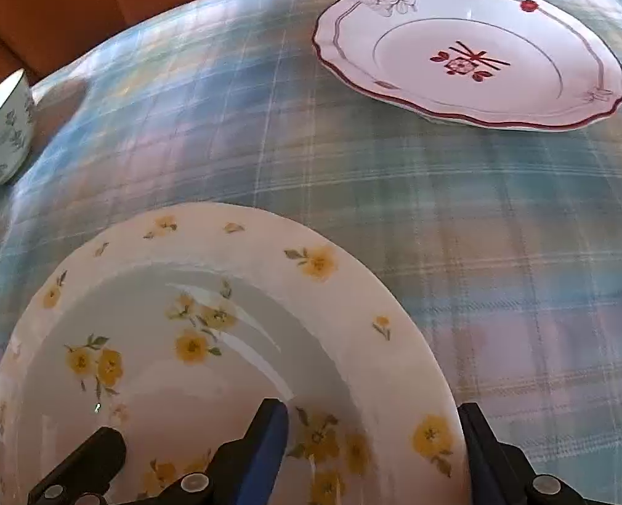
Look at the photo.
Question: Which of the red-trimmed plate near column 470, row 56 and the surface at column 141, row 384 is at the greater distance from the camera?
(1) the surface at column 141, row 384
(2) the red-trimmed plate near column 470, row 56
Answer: 2

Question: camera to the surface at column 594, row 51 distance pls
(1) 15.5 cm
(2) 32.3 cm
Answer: 1

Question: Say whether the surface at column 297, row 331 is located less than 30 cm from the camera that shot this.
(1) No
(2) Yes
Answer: 2

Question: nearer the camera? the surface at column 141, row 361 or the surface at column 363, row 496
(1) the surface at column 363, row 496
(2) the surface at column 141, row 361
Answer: 1

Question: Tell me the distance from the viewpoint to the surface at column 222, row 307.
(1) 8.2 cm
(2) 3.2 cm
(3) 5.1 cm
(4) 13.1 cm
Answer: 4

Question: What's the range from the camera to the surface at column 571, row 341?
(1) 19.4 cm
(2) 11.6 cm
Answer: 2

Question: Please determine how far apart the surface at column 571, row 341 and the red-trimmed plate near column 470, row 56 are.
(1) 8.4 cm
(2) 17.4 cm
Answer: 2

